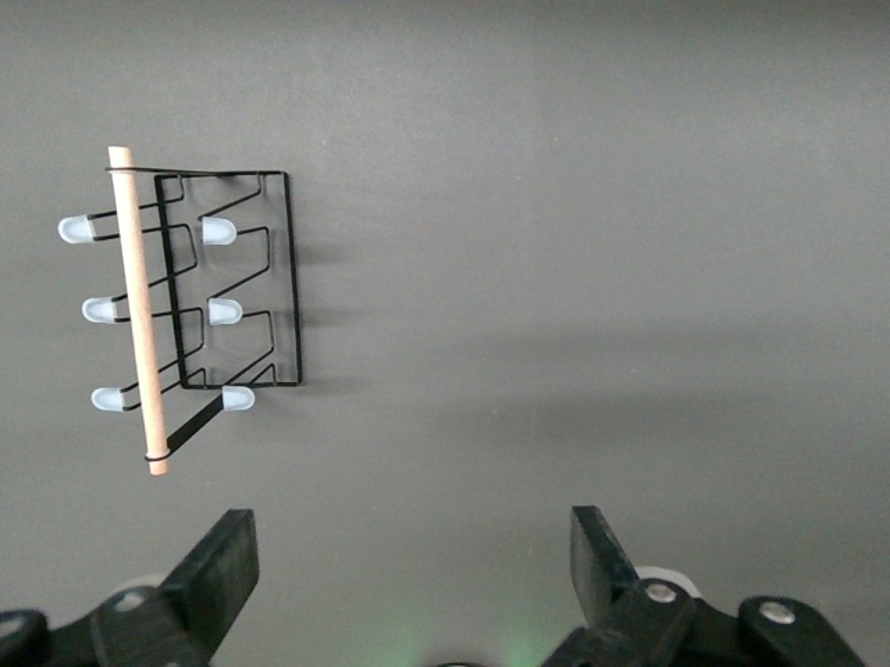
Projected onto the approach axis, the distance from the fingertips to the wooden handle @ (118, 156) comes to 22 centimetres.
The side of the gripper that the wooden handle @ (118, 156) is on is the left.
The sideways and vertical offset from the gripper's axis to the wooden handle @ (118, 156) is 22 centimetres to the left and 17 centimetres up.
